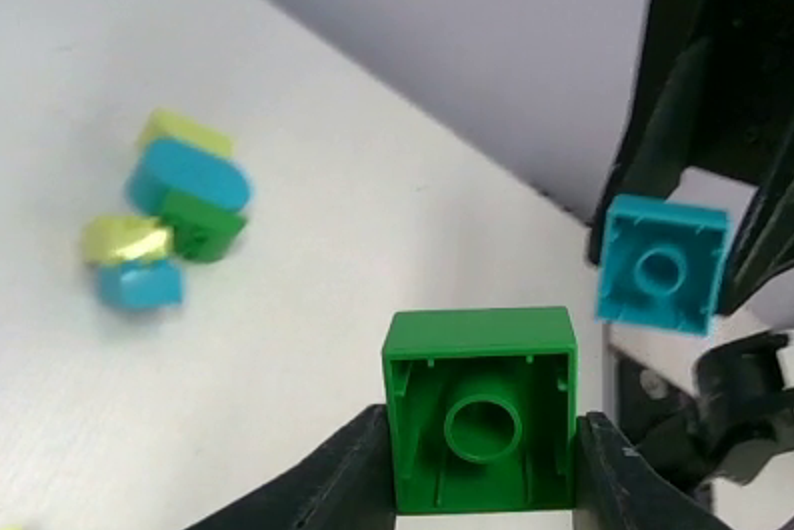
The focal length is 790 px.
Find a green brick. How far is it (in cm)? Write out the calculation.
Pixel: (481, 383)
Edge pixels: (478, 311), (482, 511)
Span in pixels = √((482 - 478)² + (511 - 311)²) = 200 px
Actual span ≈ 3.6 cm
Distance from the camera = focal length · actual span / span in pixels = 790 · 3.6 / 200 = 14.2 cm
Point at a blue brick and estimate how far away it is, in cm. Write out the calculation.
Pixel: (667, 249)
Edge pixels: (652, 327), (672, 203)
Span in pixels = √((672 - 652)² + (327 - 203)²) = 126 px
Actual span ≈ 3.4 cm
Distance from the camera = focal length · actual span / span in pixels = 790 · 3.4 / 126 = 21.3 cm
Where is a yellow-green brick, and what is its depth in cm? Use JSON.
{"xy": [165, 123], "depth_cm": 45.2}
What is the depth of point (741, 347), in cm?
56.1
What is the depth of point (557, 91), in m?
0.73
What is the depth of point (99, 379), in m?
0.38
